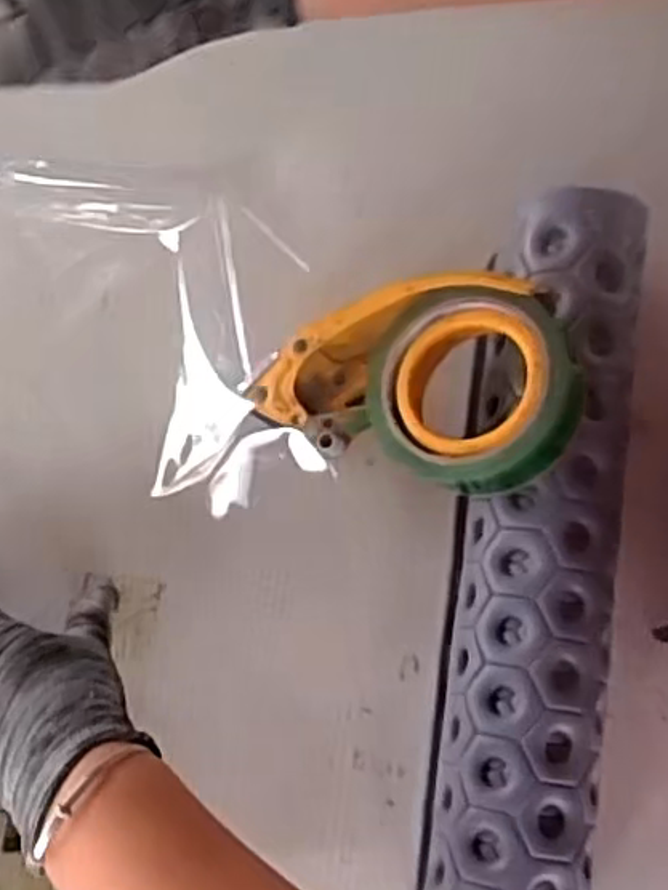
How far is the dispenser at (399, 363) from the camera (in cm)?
47.6
